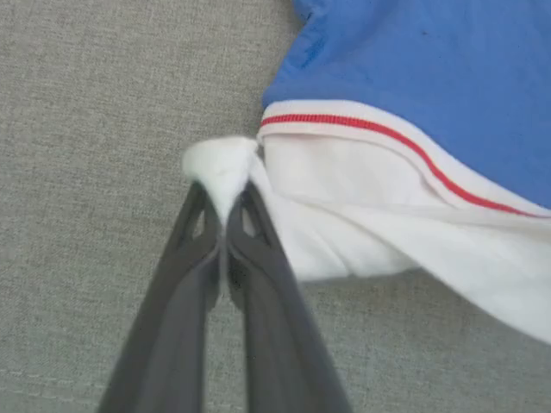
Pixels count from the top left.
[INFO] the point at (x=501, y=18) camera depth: 22 centimeters
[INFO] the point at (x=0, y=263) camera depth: 14 centimeters
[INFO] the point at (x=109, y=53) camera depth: 16 centimeters
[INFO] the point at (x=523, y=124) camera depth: 20 centimeters
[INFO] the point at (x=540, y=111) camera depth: 21 centimeters
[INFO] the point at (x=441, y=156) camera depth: 18 centimeters
